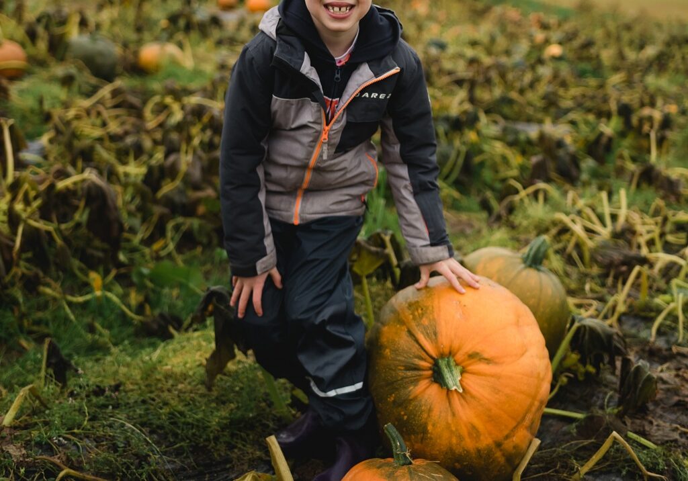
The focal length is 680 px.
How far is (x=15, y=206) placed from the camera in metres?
2.92

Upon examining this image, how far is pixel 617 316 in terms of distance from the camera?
3008 mm

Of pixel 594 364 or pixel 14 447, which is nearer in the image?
pixel 14 447

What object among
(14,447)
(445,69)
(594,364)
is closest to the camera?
(14,447)

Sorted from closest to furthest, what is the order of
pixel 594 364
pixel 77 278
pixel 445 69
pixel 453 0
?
pixel 594 364 → pixel 77 278 → pixel 445 69 → pixel 453 0

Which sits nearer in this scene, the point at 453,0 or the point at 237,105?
the point at 237,105

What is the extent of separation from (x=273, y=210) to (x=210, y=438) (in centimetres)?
77

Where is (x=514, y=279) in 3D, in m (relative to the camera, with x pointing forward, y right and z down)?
(2.46, 0.61, 0.14)

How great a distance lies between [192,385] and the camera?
2.49m

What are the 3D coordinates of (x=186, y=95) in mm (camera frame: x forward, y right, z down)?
(4855, -1124, -1033)

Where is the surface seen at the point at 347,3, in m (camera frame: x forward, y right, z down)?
(1.91, 0.01, -0.67)

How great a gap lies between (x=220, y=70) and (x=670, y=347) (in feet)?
13.3

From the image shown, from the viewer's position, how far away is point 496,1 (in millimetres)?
12453

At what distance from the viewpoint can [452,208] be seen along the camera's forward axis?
4465 millimetres

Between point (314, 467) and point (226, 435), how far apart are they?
12.3 inches

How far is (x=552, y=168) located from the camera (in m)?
4.49

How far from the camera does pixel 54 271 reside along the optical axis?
3168 mm

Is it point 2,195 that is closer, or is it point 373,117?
point 373,117

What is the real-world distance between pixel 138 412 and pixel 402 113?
131cm

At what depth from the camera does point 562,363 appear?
2.51 m

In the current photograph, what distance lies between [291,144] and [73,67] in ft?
11.6

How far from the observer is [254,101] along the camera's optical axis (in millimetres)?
1999

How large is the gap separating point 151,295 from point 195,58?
3.92 metres
